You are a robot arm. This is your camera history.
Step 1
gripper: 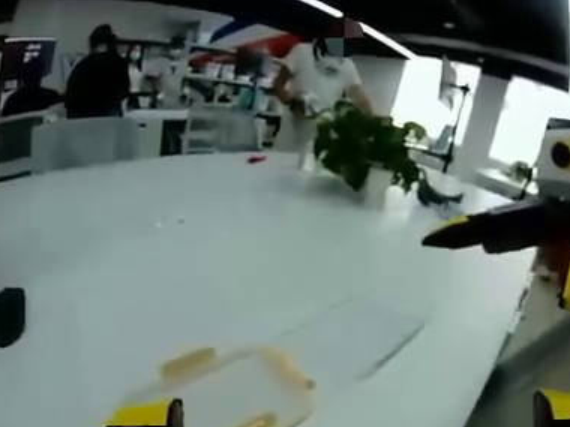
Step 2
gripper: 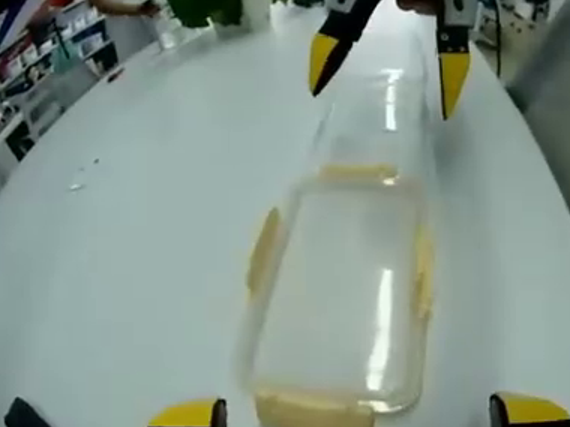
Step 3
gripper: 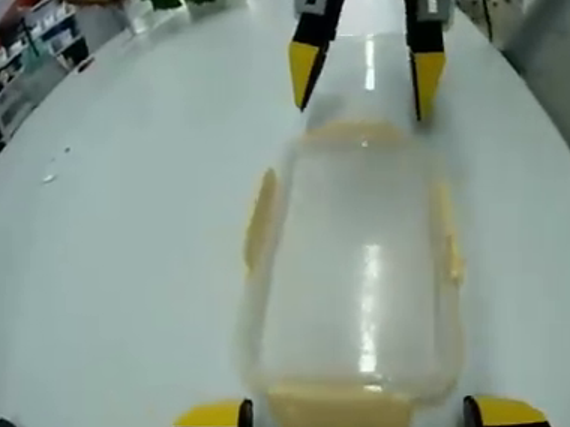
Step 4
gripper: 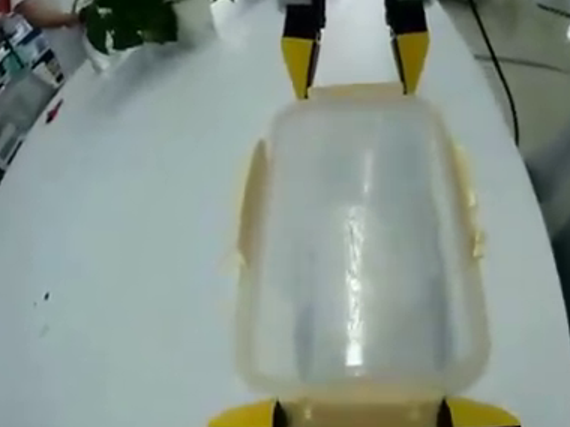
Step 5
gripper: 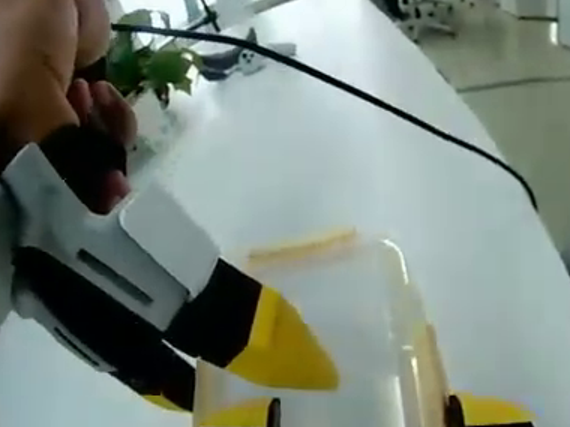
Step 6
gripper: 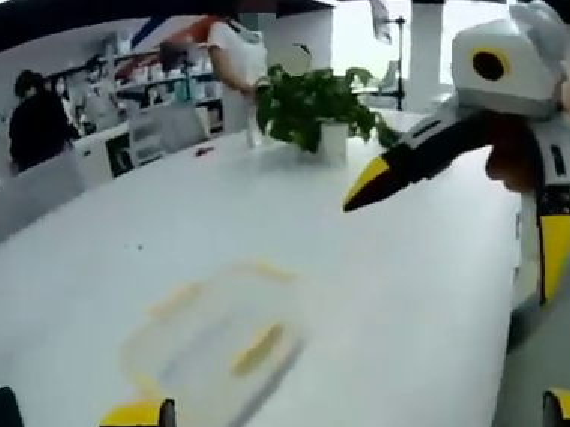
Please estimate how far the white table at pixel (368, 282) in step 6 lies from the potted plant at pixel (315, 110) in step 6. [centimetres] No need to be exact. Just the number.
55
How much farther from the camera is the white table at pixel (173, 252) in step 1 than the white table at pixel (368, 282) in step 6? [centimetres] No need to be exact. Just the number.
12
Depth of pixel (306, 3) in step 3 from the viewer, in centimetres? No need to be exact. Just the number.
18
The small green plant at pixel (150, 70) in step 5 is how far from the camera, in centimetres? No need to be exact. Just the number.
53
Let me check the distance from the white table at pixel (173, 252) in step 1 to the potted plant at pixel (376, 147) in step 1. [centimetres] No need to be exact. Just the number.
63
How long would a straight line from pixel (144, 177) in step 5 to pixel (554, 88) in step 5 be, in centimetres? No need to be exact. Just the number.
221
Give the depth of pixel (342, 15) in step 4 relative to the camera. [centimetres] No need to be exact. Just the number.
53
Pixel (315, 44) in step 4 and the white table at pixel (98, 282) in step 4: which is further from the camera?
white table at pixel (98, 282) in step 4
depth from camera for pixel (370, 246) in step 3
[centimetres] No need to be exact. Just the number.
18
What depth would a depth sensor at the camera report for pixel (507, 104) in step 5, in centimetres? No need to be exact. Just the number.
142
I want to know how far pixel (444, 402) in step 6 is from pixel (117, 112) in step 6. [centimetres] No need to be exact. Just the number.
417
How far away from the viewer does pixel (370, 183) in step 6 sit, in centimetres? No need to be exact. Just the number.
23
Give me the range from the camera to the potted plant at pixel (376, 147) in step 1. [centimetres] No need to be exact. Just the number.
88
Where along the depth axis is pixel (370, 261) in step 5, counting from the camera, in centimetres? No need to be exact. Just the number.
23
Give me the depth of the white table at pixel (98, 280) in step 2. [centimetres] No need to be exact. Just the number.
27
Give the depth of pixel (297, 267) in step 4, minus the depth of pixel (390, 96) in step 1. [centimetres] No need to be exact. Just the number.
-566
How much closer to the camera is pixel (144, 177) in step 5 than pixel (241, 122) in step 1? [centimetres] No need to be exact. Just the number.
228
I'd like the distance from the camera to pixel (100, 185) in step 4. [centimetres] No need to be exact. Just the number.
43
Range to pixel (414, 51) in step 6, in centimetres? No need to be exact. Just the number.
476
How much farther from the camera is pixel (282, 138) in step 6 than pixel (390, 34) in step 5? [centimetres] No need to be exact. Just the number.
40
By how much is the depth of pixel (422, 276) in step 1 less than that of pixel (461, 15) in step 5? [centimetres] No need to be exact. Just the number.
199
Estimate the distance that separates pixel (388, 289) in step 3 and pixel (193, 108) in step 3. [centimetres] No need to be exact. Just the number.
29
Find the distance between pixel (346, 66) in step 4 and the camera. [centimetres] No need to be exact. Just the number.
41
